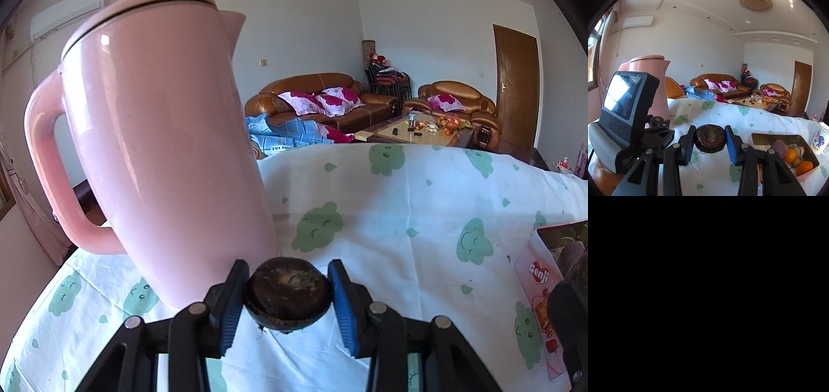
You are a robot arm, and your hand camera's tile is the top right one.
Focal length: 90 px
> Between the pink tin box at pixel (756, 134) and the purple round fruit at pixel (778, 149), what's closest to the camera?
The purple round fruit
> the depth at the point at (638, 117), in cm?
7.4 centimetres
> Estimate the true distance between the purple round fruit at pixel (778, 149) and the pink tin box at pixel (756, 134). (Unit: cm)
7.5 centimetres
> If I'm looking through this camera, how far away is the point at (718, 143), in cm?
9.5 centimetres
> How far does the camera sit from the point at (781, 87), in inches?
113.0 inches
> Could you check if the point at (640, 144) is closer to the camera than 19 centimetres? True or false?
True
